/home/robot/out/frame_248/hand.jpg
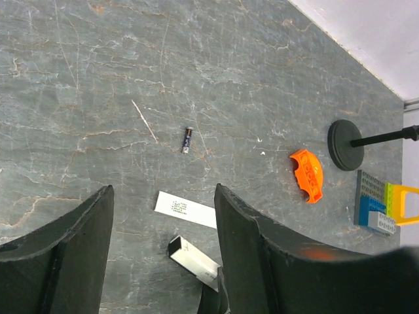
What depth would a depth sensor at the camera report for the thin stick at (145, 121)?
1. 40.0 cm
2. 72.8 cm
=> 1
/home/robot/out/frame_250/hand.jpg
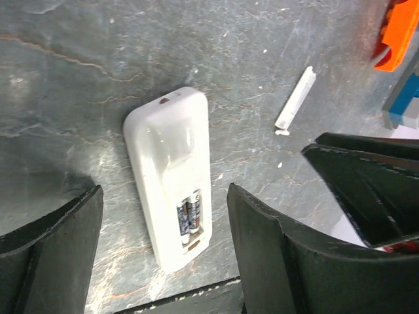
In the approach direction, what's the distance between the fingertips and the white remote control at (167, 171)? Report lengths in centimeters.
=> 0.9 cm.
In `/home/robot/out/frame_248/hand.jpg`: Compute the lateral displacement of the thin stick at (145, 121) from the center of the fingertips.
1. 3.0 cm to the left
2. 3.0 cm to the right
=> 1
